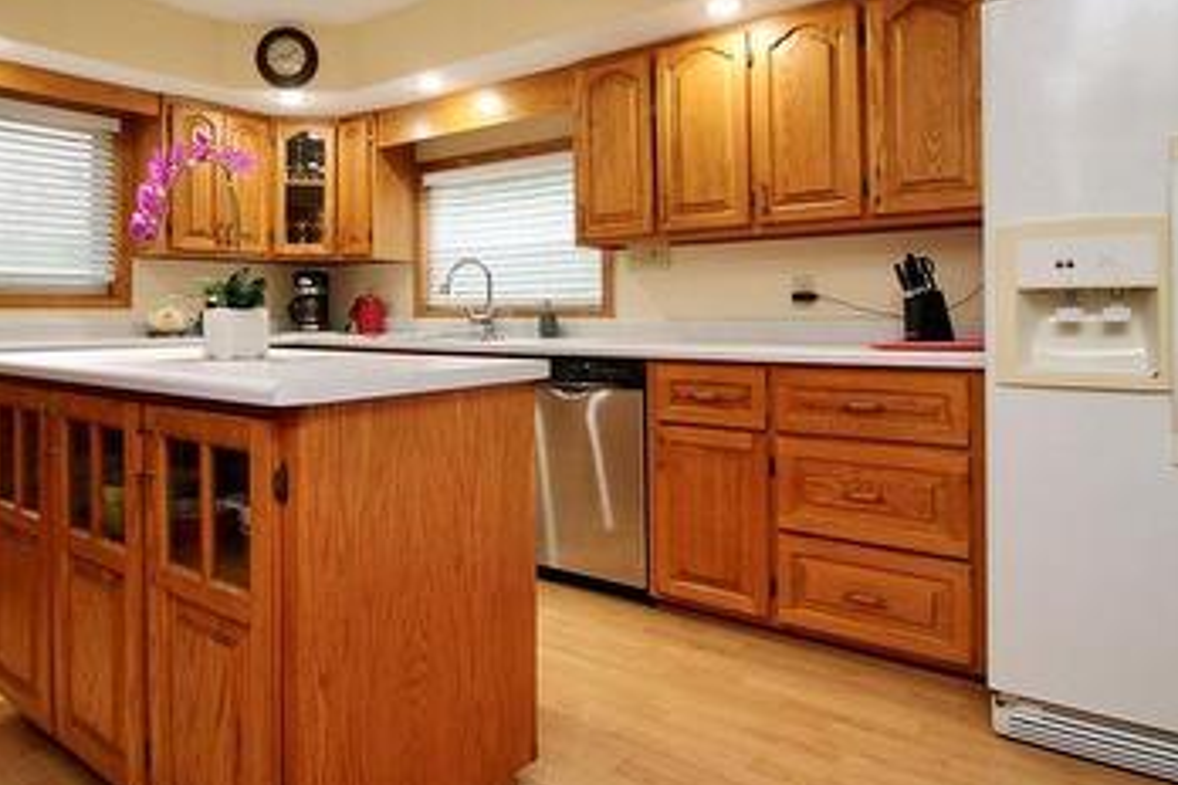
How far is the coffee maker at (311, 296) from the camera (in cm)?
452.0
